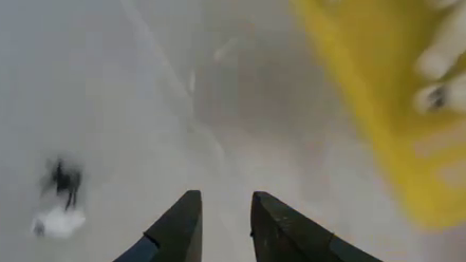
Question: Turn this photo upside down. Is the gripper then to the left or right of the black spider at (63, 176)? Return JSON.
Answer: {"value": "left"}

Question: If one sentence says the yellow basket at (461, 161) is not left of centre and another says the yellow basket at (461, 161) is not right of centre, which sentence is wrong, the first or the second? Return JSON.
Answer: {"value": "the second"}

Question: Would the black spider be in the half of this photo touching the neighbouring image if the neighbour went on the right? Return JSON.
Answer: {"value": "no"}

